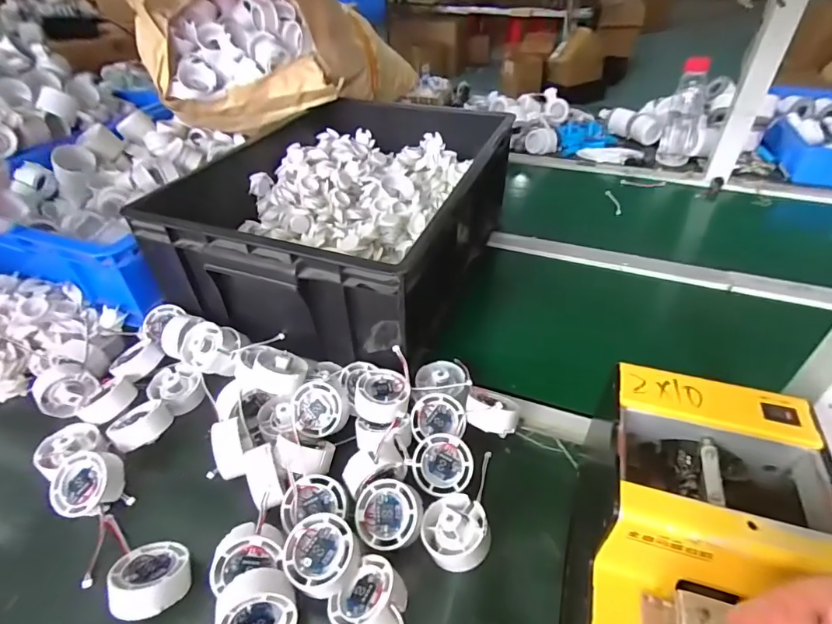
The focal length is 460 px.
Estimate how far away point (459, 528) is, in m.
0.37
